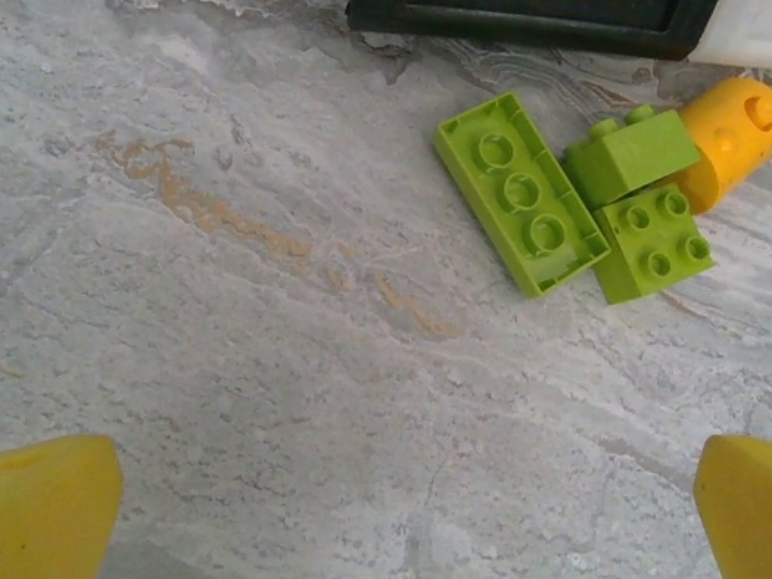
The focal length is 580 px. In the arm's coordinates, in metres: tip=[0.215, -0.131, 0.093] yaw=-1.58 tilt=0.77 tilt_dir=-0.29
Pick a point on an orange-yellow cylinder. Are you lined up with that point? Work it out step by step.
Orange-yellow cylinder: at (740, 121)
Where the gripper would land, going straight down: (335, 448)
Offset right in the picture: about 0.130 m
Offset up in the picture: about 0.105 m
Picture right, in the arm's axes = (cos(yaw), sin(yaw)) = (cos(-1.58), sin(-1.58)) = (-0.009, -1.000)
Picture up, in the arm's axes = (-sin(yaw), cos(yaw)) = (1.000, -0.009)
Move = offset right * picture right + offset up * picture up = 0.130 * (-0.009, -1.000) + 0.105 * (1.000, -0.009) = (0.104, -0.131) m
Goal = tip + move = (0.215, -0.131) + (0.104, -0.131) = (0.319, -0.262) m
Distance to move = sqrt(0.104^2 + (-0.131)^2) = 0.167 m
Lined up (within 0.02 m)? 0.167 >= 0.02, so no
